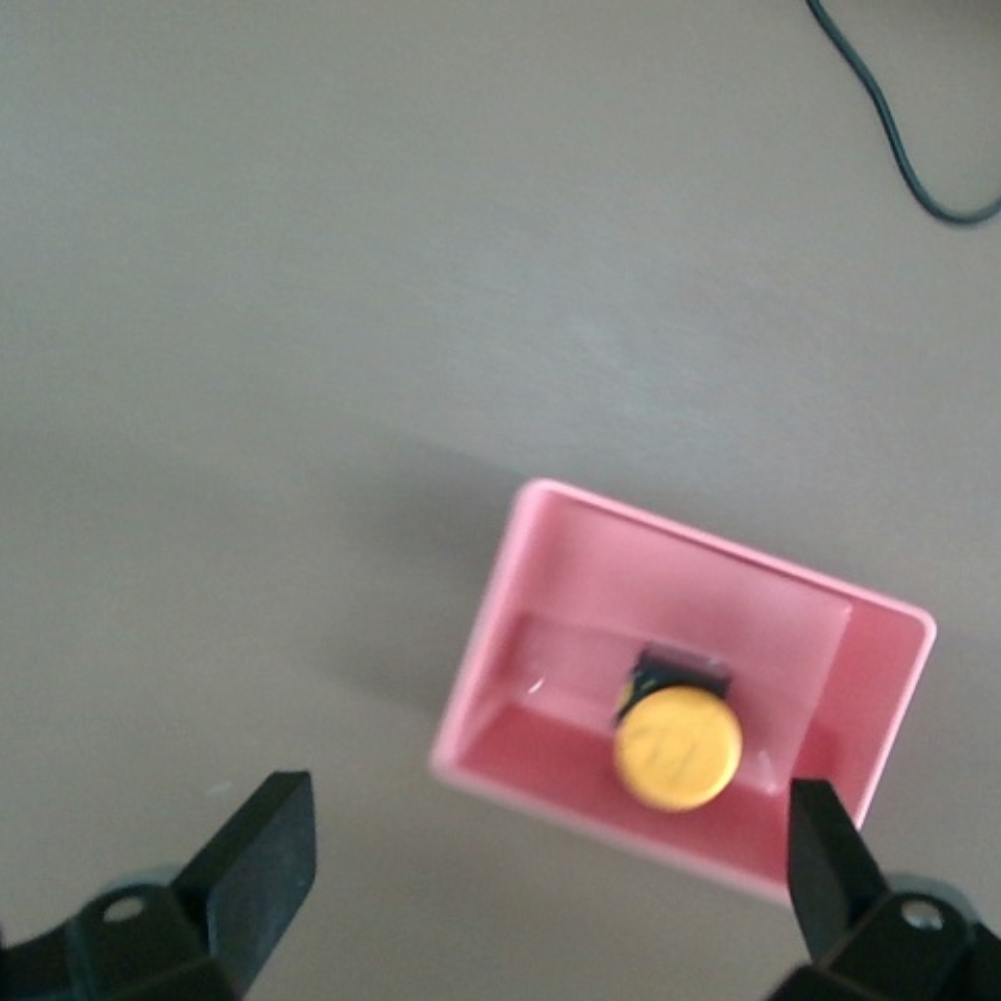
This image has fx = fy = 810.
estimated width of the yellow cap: 0.040 meters.
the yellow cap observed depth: 0.259 meters.
